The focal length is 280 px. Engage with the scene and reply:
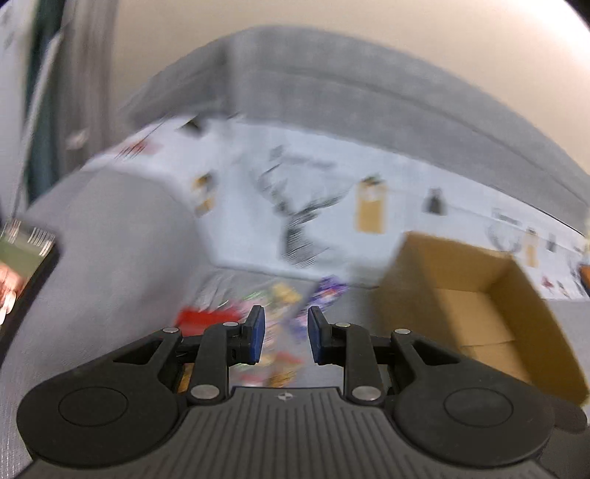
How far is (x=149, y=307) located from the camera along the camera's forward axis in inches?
9.67

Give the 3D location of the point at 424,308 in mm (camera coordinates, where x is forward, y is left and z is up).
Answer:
(297, -165, -75)

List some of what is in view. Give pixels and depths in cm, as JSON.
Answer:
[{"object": "box", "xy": [476, 317], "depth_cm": 41.1}, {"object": "grey sofa", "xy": [111, 258], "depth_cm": 20.5}]

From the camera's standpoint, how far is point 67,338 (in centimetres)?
13.7

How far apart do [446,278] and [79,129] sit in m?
0.92

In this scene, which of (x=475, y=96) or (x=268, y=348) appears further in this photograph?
(x=475, y=96)

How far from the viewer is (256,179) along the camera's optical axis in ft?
1.75

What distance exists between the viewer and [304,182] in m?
0.55

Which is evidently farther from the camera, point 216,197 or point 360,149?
point 360,149

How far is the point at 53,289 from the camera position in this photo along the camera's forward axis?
145mm

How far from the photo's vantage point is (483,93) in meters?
0.51

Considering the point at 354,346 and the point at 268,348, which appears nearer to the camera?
the point at 354,346

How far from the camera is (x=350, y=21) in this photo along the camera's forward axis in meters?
0.55

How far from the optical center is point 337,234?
535mm

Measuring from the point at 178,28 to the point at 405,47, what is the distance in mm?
656

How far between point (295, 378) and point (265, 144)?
17.34 inches

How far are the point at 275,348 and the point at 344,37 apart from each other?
642 millimetres

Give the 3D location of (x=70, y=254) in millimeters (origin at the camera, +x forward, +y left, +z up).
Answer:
(172, 178, -7)
